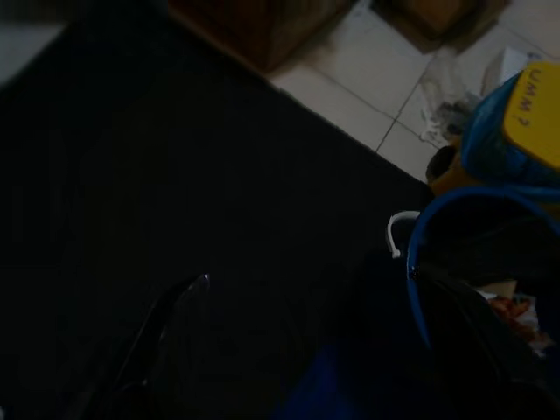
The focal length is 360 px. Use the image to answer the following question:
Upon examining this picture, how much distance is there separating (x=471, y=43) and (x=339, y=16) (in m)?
0.41

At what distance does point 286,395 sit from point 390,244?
353mm

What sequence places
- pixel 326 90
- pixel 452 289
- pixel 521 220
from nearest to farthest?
1. pixel 452 289
2. pixel 521 220
3. pixel 326 90

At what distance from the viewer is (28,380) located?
1.911 feet

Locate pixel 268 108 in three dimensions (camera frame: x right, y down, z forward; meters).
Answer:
(-0.032, -0.235, 0.855)

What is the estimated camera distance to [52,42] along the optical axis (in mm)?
812

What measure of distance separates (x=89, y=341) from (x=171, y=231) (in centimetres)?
23.8

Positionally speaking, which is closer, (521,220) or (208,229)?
(521,220)

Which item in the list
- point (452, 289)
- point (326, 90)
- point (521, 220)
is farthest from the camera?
point (326, 90)

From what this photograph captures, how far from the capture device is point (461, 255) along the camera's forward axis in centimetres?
55.6

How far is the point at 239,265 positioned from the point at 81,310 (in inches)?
11.53

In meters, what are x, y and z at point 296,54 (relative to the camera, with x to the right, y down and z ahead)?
(0.039, -0.399, 0.931)

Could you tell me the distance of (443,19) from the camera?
92.8 centimetres

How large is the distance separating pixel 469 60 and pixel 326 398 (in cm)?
97.7

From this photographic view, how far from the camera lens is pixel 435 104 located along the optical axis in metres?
0.94

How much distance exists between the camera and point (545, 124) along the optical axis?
61.0cm

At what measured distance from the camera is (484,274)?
0.55 m

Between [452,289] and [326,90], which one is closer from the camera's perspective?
[452,289]

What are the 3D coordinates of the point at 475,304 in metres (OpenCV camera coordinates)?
(0.047, 0.024, 0.084)

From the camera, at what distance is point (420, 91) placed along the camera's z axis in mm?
950

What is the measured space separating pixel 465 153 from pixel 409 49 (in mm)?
448

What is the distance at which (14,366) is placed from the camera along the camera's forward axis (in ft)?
1.92
